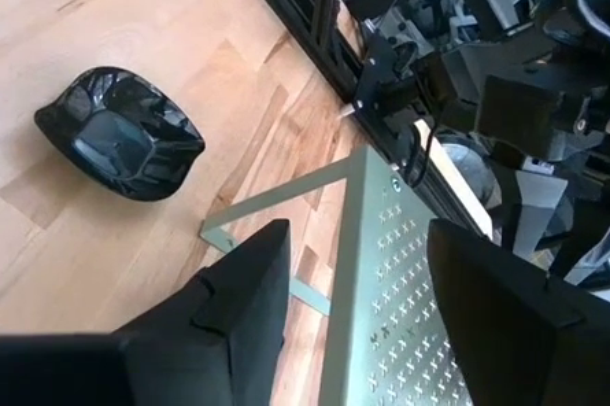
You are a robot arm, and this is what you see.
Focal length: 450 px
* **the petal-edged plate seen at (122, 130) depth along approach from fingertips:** 0.163 metres
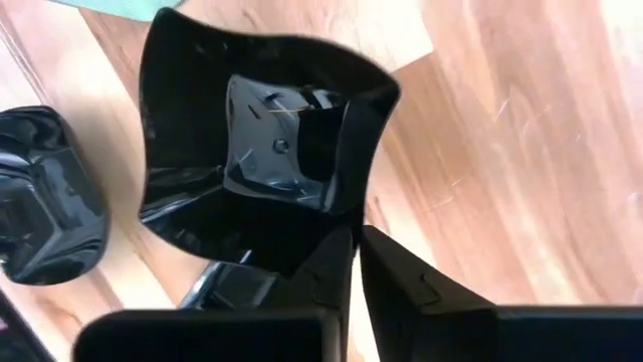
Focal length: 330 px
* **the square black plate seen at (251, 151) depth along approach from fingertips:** 0.028 metres
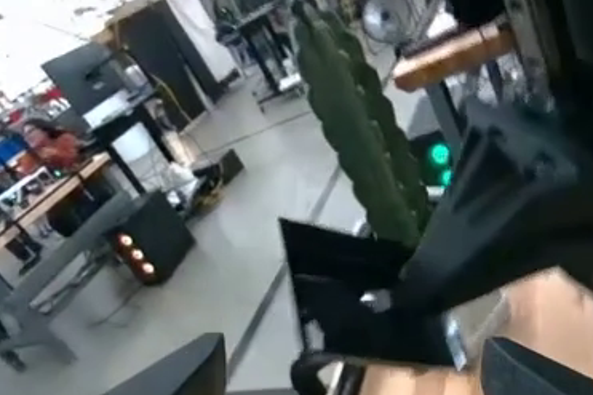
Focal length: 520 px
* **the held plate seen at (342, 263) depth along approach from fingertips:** 0.076 metres
